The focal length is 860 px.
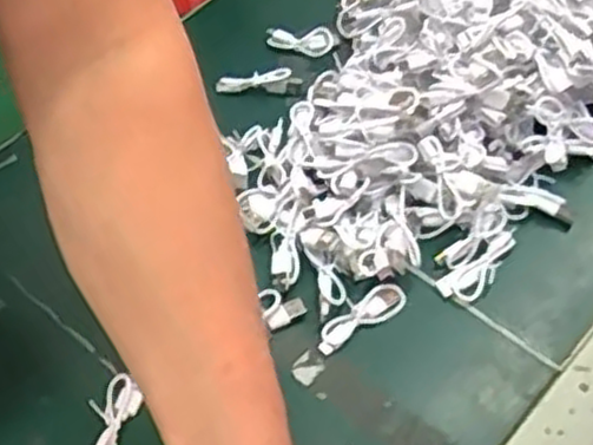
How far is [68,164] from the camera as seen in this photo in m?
0.346

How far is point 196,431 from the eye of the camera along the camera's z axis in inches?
13.22

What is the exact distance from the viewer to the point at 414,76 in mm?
596

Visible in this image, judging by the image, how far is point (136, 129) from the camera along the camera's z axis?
339 millimetres

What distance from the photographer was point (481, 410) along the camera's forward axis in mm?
508

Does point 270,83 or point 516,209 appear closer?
point 516,209

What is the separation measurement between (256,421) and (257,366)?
2.2 cm

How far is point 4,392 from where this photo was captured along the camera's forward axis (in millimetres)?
528

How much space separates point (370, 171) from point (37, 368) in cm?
24.9

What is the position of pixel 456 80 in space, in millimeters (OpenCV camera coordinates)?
(106, -95, 584)

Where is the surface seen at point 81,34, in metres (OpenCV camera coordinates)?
(-0.085, -0.074, 0.330)

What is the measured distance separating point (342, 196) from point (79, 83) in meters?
0.266

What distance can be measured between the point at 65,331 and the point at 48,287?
0.114 ft

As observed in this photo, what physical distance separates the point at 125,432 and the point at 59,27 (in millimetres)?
259

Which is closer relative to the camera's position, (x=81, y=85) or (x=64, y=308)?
(x=81, y=85)

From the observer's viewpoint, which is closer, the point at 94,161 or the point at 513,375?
the point at 94,161

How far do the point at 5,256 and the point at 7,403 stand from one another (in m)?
0.103

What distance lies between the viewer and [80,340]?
1.743ft

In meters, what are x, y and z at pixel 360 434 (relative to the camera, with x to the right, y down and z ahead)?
(0.035, 0.119, 0.495)

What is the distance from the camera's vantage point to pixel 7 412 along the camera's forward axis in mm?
517

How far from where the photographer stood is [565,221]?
1.916 feet

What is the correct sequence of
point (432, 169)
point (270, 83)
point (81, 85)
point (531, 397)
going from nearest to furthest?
point (81, 85), point (531, 397), point (432, 169), point (270, 83)

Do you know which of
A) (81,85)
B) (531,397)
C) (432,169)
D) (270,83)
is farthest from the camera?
(270,83)
